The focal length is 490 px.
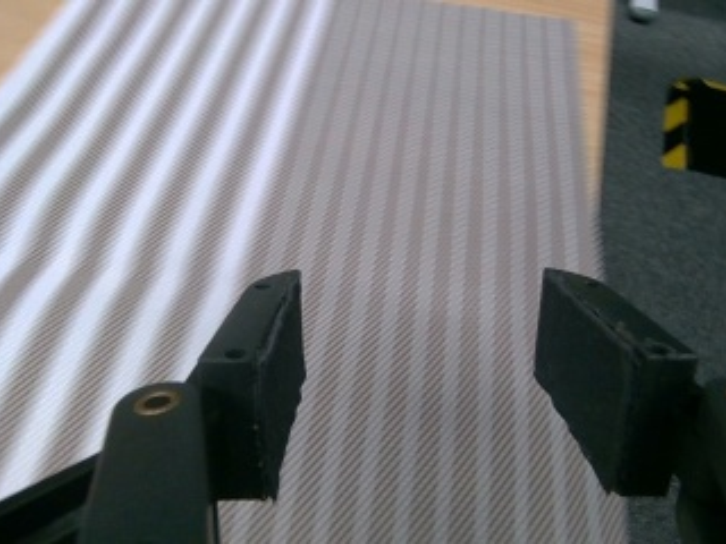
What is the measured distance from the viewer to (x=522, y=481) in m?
0.171

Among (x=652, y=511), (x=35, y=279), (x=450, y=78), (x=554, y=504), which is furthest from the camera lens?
(x=652, y=511)

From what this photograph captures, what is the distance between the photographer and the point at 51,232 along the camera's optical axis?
0.699 feet

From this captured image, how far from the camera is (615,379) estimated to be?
0.240 ft

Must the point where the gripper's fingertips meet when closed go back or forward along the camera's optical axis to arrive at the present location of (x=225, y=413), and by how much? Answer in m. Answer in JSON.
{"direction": "back", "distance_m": 0.041}

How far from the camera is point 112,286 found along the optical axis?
202 millimetres

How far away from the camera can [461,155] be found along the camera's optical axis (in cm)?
24.6

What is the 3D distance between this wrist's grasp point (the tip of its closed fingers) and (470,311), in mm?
97

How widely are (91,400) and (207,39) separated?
20.6 cm

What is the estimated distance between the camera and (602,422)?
0.077 m

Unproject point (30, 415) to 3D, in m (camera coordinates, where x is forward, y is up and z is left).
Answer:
(0.175, -0.050, 0.116)

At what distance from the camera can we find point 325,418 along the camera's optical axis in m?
0.179

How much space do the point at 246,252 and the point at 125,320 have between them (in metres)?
0.054

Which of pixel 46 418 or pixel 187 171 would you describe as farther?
pixel 187 171

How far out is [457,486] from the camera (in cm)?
16.9

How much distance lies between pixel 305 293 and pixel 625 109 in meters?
1.238

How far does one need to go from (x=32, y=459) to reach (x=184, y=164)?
13.5 cm

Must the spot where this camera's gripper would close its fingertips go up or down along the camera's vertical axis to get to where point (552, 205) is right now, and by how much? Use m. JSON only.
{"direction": "up", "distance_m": 0.039}

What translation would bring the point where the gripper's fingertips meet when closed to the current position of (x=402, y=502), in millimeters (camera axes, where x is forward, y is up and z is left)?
(54, -71, -1)

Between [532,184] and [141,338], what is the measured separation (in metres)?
0.187

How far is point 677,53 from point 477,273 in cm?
147.5

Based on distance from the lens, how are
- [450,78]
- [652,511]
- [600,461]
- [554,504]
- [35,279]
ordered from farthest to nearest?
[652,511], [450,78], [35,279], [554,504], [600,461]

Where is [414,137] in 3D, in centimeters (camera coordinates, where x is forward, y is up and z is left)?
(25.1, 6.9, -2.6)

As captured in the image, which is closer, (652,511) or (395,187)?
(395,187)

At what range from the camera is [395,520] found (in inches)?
6.42

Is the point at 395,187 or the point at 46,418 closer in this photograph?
the point at 46,418

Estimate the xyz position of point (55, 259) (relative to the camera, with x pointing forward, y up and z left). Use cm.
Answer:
(20.6, 0.5, 12.7)
